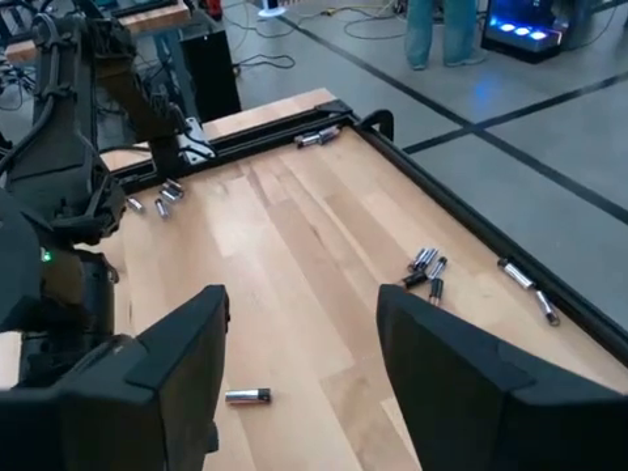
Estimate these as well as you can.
I need to point straight at the small silvery cylindrical battery at (245,397). How much left/right, how much up/down?

3.3cm left; 27.0cm down

find the forward offset of the small silvery cylindrical battery at (245,397) from the fingertips along the tool axis

27.0cm

